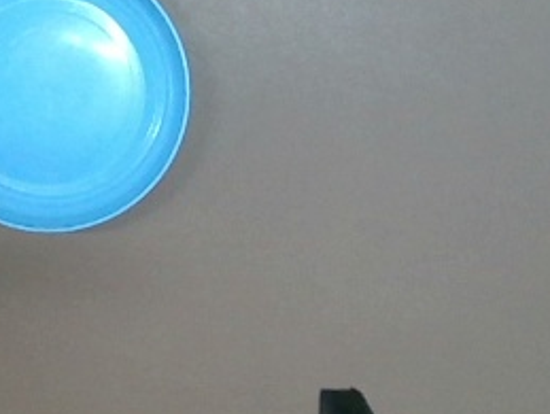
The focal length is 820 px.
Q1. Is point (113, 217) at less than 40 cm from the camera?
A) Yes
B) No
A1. B) No

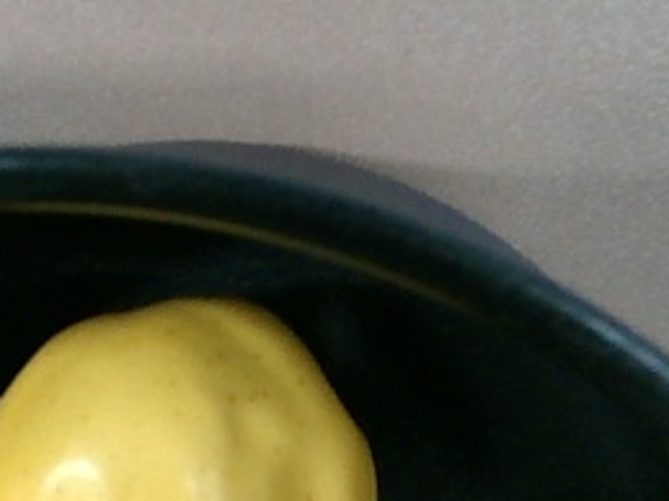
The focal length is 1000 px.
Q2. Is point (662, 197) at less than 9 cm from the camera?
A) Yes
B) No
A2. B) No

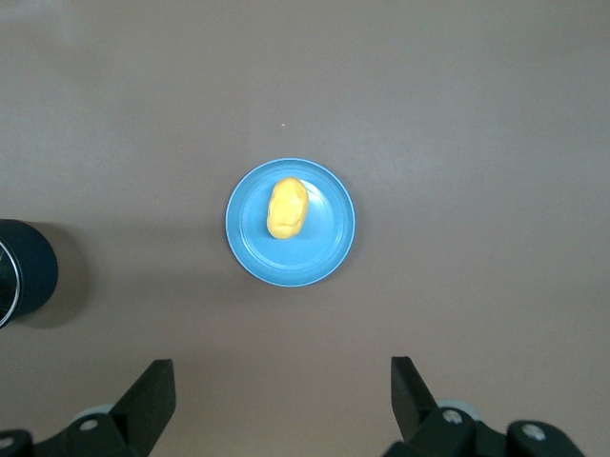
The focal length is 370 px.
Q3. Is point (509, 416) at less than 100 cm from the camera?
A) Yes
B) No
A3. A) Yes

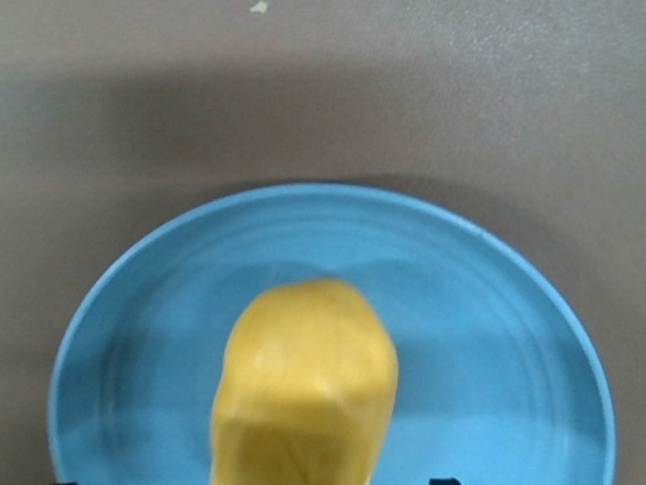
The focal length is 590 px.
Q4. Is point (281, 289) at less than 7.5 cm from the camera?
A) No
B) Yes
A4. A) No

